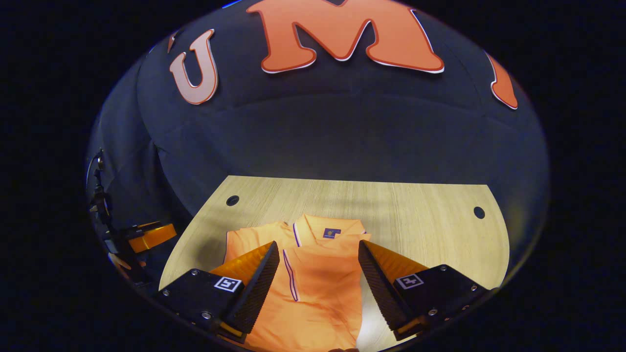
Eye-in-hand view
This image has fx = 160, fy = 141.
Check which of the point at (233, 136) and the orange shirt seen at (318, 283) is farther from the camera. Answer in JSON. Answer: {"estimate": "point at (233, 136)"}
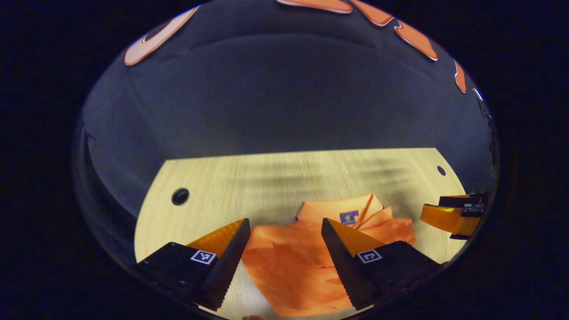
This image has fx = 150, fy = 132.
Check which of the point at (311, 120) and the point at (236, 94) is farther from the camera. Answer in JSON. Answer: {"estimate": "point at (311, 120)"}
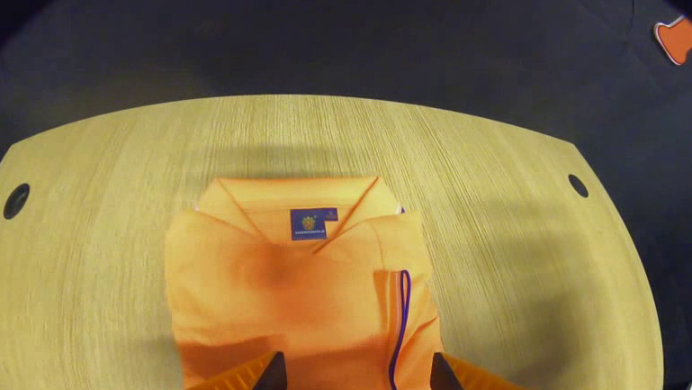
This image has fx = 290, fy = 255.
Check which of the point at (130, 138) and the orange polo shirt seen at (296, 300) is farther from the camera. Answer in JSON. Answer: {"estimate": "point at (130, 138)"}
